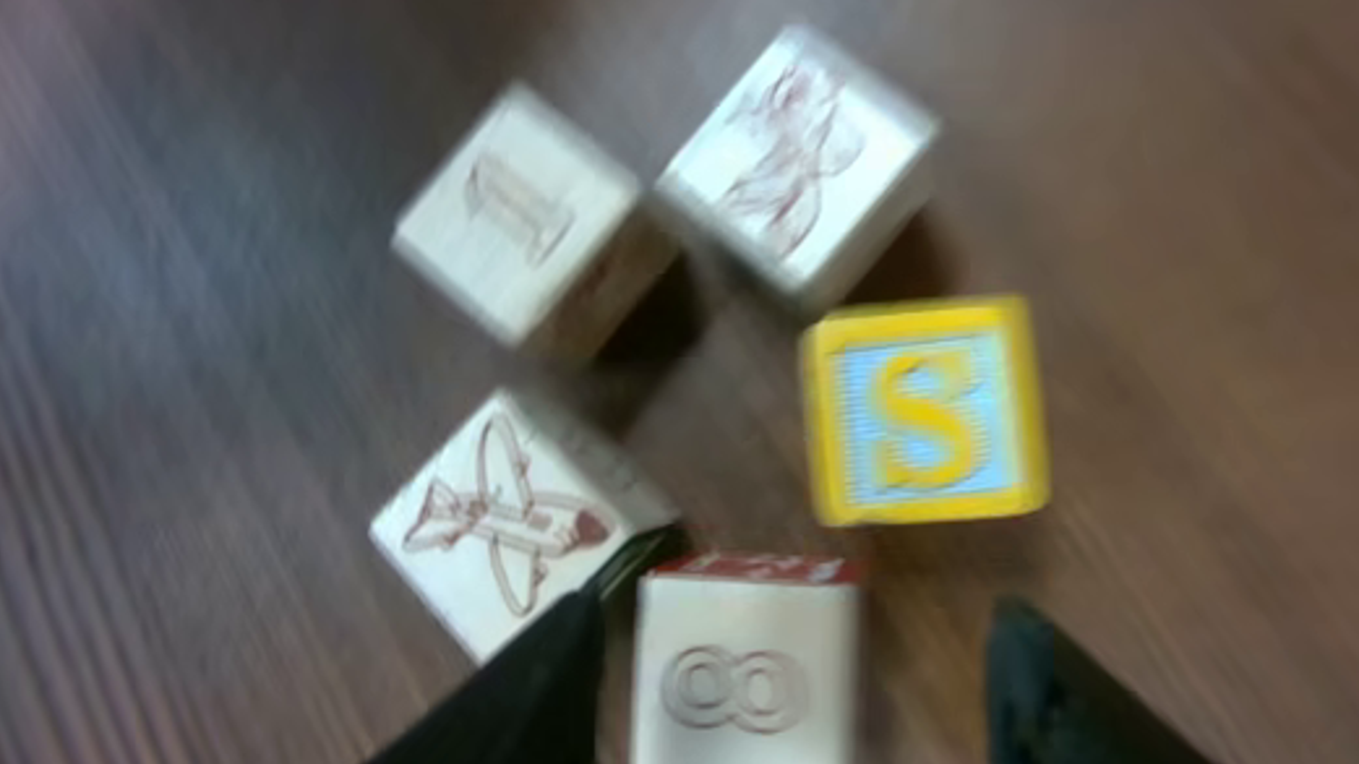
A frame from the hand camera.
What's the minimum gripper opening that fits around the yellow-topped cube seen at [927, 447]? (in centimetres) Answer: 3.2 cm
